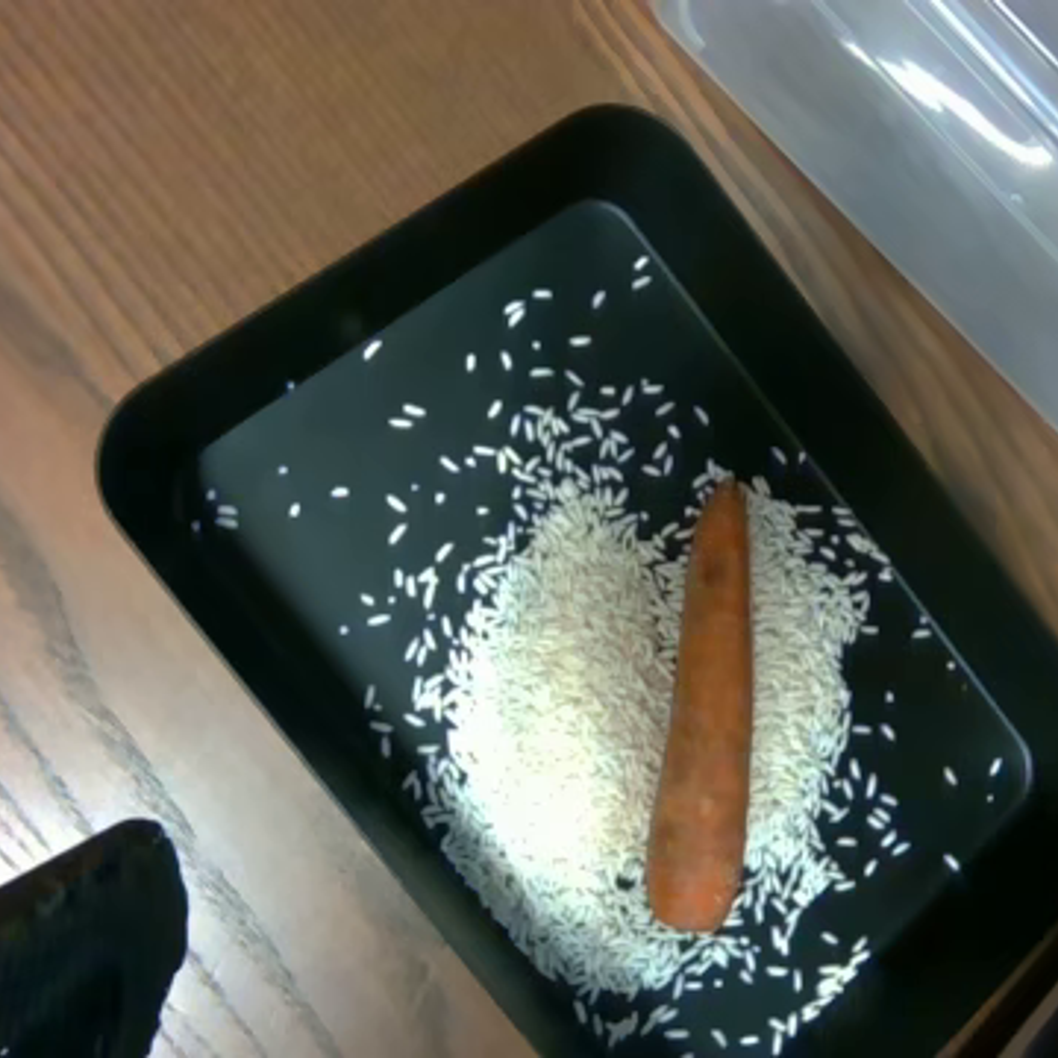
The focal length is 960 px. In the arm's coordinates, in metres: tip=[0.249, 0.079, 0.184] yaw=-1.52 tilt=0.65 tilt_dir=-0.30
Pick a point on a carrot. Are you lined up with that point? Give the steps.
Carrot: pixel (695, 853)
Spot straight below the gripper: (456, 737)
Offset right in the image ≈ 0.064 m
Offset up in the image ≈ -0.030 m
Image right, in the arm's axes = (cos(yaw), sin(yaw)) = (cos(-1.52), sin(-1.52)) = (0.051, -0.999)
Image up, in the arm's axes = (-sin(yaw), cos(yaw)) = (0.999, 0.051)
Move = offset right × image right + offset up × image up = 0.064 × (0.051, -0.999) + (-0.030) × (0.999, 0.051) = (-0.027, -0.065) m
New position = tip + move = (0.249, 0.079) + (-0.027, -0.065) = (0.222, 0.014) m
Length of the move = √((-0.027)² + (-0.065)²) = 0.070 m
Lined up (within 0.02 m)? 0.070 ≥ 0.02, so no
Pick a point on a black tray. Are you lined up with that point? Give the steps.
Black tray: pixel (603, 195)
Spot straight below the gripper: (456, 737)
Offset right in the image ≈ 0.040 m
Offset up in the image ≈ 0.169 m
Image right, in the arm's axes = (cos(yaw), sin(yaw)) = (cos(-1.52), sin(-1.52)) = (0.051, -0.999)
Image up, in the arm's axes = (-sin(yaw), cos(yaw)) = (0.999, 0.051)
Move = offset right × image right + offset up × image up = 0.040 × (0.051, -0.999) + 0.169 × (0.999, 0.051) = (0.171, -0.031) m
New position = tip + move = (0.249, 0.079) + (0.171, -0.031) = (0.420, 0.048) m
Length of the move = √(0.171² + (-0.031)²) = 0.174 m
Lined up (within 0.02 m)? 0.174 ≥ 0.02, so no
